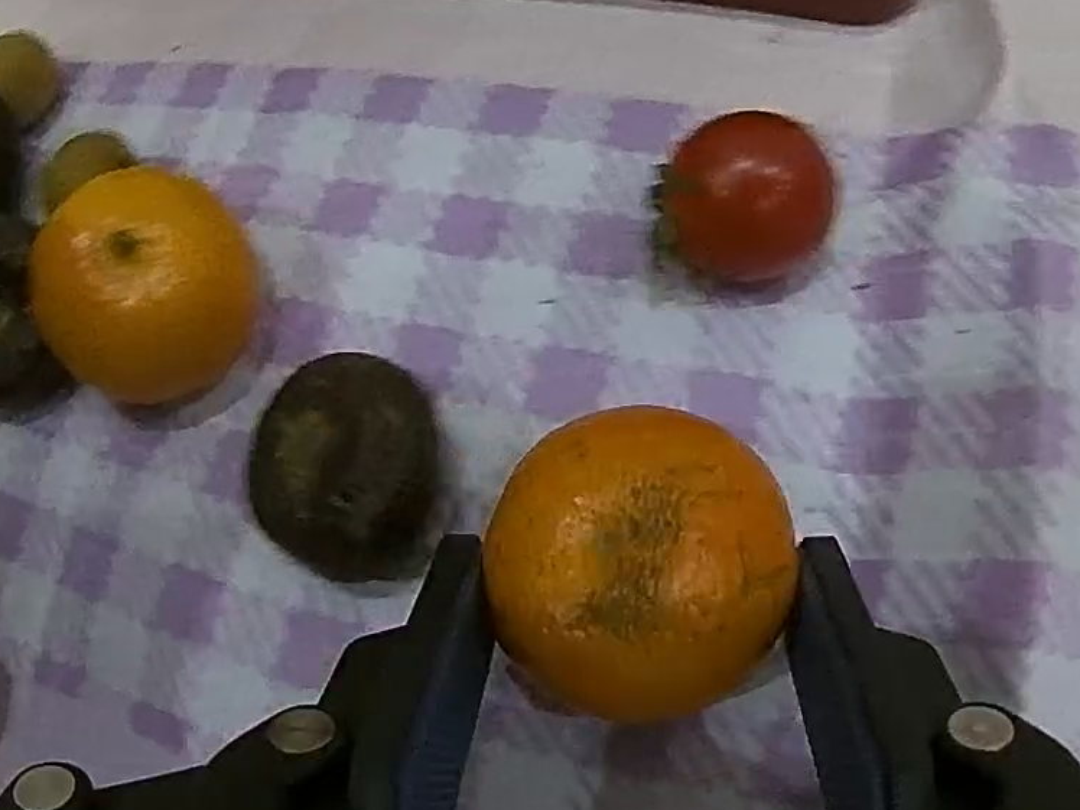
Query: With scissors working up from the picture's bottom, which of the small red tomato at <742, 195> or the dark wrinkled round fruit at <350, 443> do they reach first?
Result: The dark wrinkled round fruit.
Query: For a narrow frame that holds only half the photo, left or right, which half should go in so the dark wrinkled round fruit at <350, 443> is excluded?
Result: Right.
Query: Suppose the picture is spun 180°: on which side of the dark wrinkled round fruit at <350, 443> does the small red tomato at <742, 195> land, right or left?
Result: Left.
